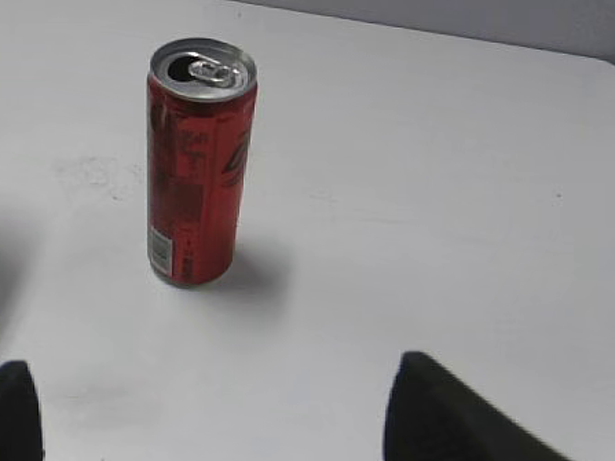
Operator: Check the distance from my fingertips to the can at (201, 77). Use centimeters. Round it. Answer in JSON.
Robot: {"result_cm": 23}
